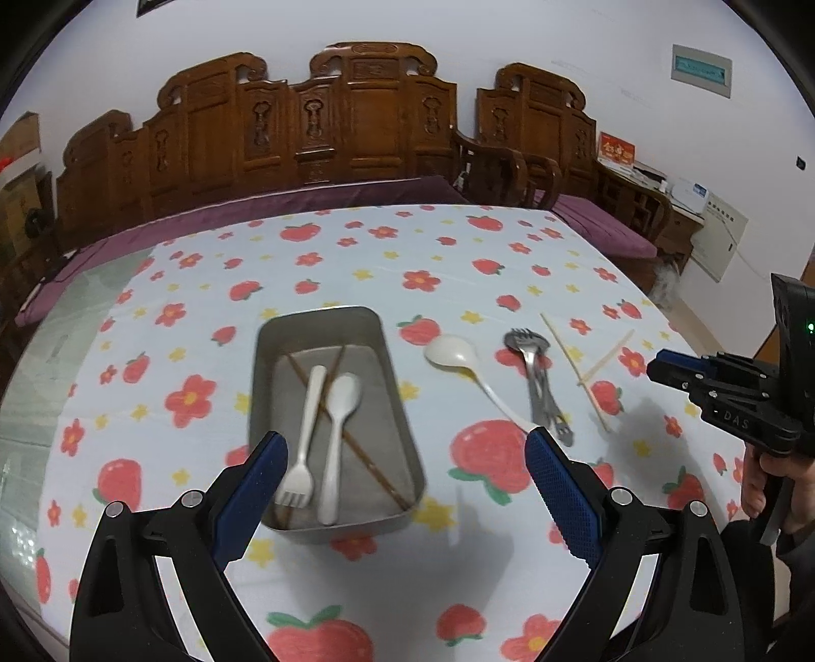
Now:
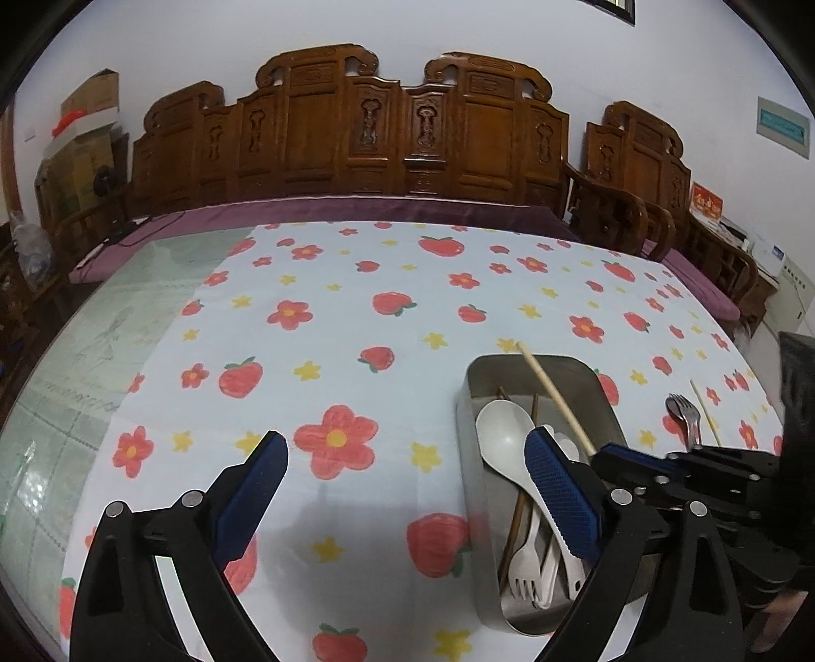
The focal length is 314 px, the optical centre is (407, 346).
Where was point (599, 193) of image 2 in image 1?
[484, 154]
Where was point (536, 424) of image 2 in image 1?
[336, 371]
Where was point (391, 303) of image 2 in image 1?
[244, 290]
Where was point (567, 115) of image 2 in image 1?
[454, 85]
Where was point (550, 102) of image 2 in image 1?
[436, 75]
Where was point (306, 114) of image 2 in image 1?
[204, 127]
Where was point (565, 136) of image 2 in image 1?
[454, 105]
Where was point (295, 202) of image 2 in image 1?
[201, 212]
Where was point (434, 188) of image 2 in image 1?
[327, 176]
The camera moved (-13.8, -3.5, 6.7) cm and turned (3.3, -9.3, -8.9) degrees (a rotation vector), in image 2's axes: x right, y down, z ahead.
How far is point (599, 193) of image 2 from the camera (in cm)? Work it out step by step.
In image 1: (484, 154)
Lens distortion: too large to triangulate
Depth by eye ≈ 79.7 cm
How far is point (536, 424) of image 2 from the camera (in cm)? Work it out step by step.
In image 1: (336, 371)
Lens distortion: too large to triangulate
Depth by eye ≈ 25.8 cm
